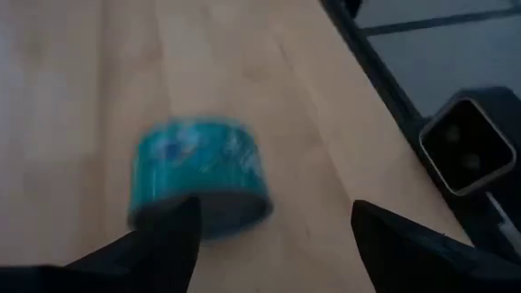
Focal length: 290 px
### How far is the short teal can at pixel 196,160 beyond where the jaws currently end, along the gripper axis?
0.8 cm

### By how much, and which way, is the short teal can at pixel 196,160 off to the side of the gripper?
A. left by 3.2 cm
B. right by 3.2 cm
A. left by 3.2 cm

